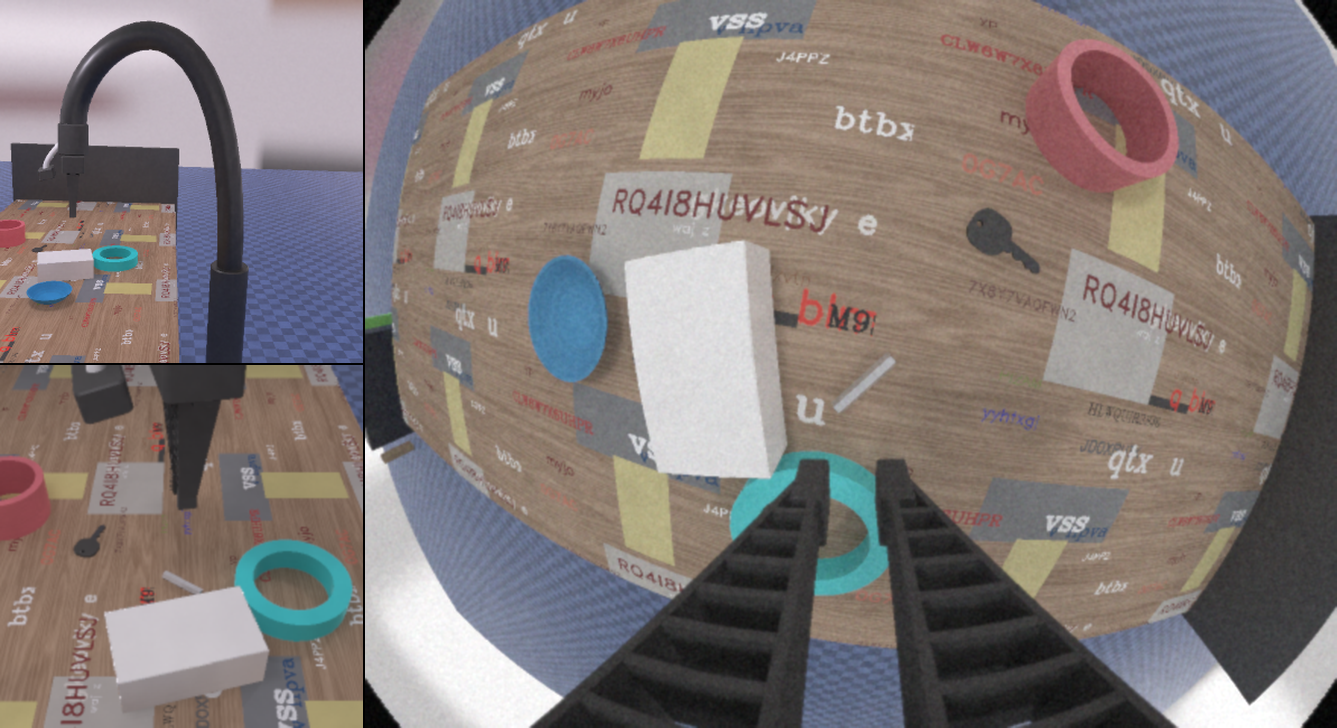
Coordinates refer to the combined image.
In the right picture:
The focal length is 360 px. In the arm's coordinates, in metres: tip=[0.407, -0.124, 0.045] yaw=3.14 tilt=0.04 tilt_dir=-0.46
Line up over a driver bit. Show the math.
Driver bit: at (864, 383)
Where the gripper would land: (860, 387)
Offset right in the image ≈ 0.003 m
Offset up in the image ≈ 0.003 m
Image right, in the arm's axes = (cos(yaw), sin(yaw)) = (cos(3.14), sin(3.14)) = (-1.000, 0.002)
Image up, in the arm's axes = (-sin(yaw), cos(yaw)) = (-0.002, -1.000)
Move = offset right × image right + offset up × image up = 0.003 × (-1.000, 0.002) + 0.003 × (-0.002, -1.000) = (-0.003, -0.003) m
New position = tip + move = (0.407, -0.124) + (-0.003, -0.003) = (0.404, -0.127) m
Distance to move = √((-0.003)² + (-0.003)²) = 0.004 m
Lined up before moving (within 0.02 m)? 0.004 < 0.02, so yes
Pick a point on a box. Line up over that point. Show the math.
Box: at (708, 360)
Where the gripper would land: (860, 387)
Offset right in the image ≈ -0.073 m
Offset up in the image ≈ 0.023 m
Image right, in the arm's axes = (cos(yaw), sin(yaw)) = (cos(3.14), sin(3.14)) = (-1.000, 0.002)
Image up, in the arm's axes = (-sin(yaw), cos(yaw)) = (-0.002, -1.000)
Move = offset right × image right + offset up × image up = -0.073 × (-1.000, 0.002) + 0.023 × (-0.002, -1.000) = (0.073, -0.023) m
New position = tip + move = (0.407, -0.124) + (0.073, -0.023) = (0.480, -0.147) m
Distance to move = √(0.073² + (-0.023)²) = 0.077 m
Lined up before moving (within 0.02 m)? 0.077 ≥ 0.02, so no
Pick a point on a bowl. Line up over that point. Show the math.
Bowl: at (566, 319)
Where the gripper would land: (860, 387)
Offset right in the image ≈ -0.215 m
Offset up in the image ≈ 0.046 m
Image right, in the arm's axes = (cos(yaw), sin(yaw)) = (cos(3.14), sin(3.14)) = (-1.000, 0.002)
Image up, in the arm's axes = (-sin(yaw), cos(yaw)) = (-0.002, -1.000)
Move = offset right × image right + offset up × image up = -0.215 × (-1.000, 0.002) + 0.046 × (-0.002, -1.000) = (0.215, -0.046) m
New position = tip + move = (0.407, -0.124) + (0.215, -0.046) = (0.622, -0.170) m
Distance to move = √(0.215² + (-0.046)²) = 0.220 m
Lined up before moving (within 0.02 m)? 0.220 ≥ 0.02, so no
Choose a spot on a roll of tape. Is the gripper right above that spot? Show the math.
Roll of tape: at (845, 489)
Where the gripper would land: (860, 387)
Offset right in the image ≈ -0.007 m
Offset up in the image ≈ -0.058 m
Image right, in the arm's axes = (cos(yaw), sin(yaw)) = (cos(3.14), sin(3.14)) = (-1.000, 0.002)
Image up, in the arm's axes = (-sin(yaw), cos(yaw)) = (-0.002, -1.000)
Move = offset right × image right + offset up × image up = -0.007 × (-1.000, 0.002) + (-0.058) × (-0.002, -1.000) = (0.007, 0.058) m
New position = tip + move = (0.407, -0.124) + (0.007, 0.058) = (0.414, -0.066) m
Distance to move = √(0.007² + 0.058²) = 0.058 m
Lined up (within 0.02 m)? 0.058 ≥ 0.02, so no
